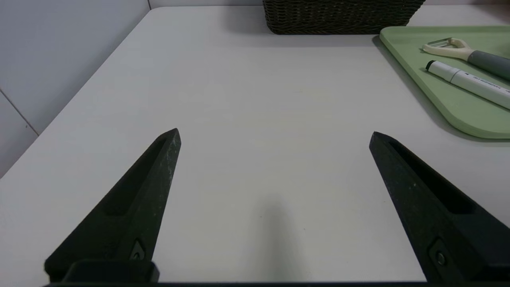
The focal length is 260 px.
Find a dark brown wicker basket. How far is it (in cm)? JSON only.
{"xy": [295, 16], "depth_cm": 40.8}
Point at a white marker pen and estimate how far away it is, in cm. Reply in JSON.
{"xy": [479, 86], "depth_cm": 29.3}
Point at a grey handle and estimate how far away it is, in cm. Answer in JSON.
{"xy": [489, 62], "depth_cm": 33.1}
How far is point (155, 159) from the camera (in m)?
0.097
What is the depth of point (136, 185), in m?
0.084
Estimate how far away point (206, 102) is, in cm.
30.0
